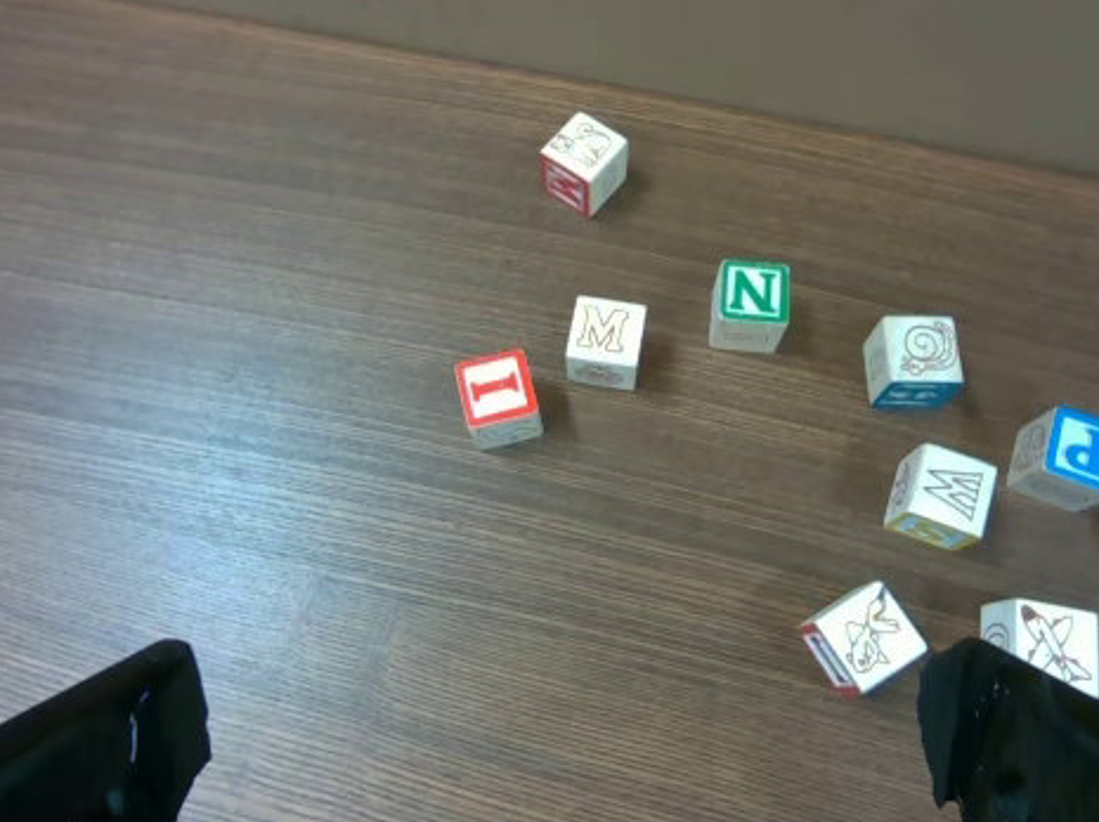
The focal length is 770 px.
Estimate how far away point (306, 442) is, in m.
0.34
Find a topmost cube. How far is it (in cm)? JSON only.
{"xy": [582, 152], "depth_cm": 36.1}
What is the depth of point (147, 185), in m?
0.40
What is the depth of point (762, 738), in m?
0.29
